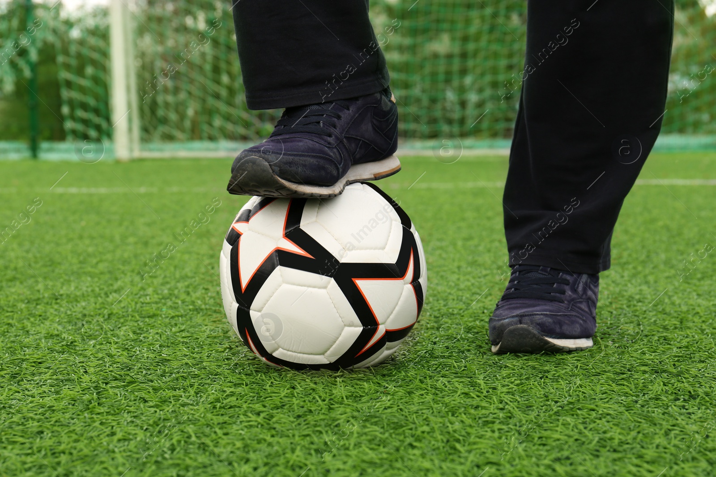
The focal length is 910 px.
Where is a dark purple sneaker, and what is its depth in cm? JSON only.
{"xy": [322, 149], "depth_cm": 97.1}
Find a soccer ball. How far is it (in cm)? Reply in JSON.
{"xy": [324, 279], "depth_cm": 96.4}
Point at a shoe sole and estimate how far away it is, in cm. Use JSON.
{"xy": [279, 187], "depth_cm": 93.1}
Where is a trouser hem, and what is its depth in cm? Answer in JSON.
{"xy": [313, 94], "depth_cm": 101.1}
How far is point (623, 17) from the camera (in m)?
1.026
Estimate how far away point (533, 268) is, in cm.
111.7
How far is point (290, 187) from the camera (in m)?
0.932
